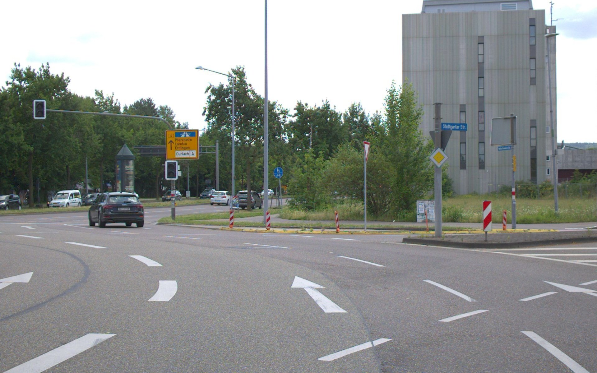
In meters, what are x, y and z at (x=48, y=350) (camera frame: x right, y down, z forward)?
(-2.06, 1.39, 8.87)

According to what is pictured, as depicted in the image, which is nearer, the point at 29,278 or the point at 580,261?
the point at 29,278

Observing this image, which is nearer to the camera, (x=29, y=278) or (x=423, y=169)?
(x=29, y=278)

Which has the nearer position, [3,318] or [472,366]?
[472,366]

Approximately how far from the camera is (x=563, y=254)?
23.2 metres

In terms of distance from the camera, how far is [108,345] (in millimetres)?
9218

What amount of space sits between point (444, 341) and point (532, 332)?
1166 mm

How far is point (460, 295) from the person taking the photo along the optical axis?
14288mm

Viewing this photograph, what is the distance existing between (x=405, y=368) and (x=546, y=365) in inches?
46.5

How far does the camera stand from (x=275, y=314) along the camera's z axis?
11603 mm

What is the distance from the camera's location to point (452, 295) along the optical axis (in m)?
14.1

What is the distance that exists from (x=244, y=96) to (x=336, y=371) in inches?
2753

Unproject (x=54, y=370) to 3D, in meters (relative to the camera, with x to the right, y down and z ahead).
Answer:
(-1.80, 1.39, 7.95)

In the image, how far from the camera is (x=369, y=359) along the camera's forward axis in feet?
28.9

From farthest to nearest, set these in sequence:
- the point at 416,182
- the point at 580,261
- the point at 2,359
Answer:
the point at 416,182 > the point at 580,261 > the point at 2,359

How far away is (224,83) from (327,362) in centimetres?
6933

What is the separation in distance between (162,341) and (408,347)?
2.18m

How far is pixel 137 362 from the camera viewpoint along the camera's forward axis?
838 cm

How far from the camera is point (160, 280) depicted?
50.3ft

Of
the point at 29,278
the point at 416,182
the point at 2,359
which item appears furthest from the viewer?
the point at 416,182

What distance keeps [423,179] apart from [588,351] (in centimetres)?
3997

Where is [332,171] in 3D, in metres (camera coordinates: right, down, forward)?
(1.78, -0.55, 52.98)

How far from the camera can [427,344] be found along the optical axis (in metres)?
9.53
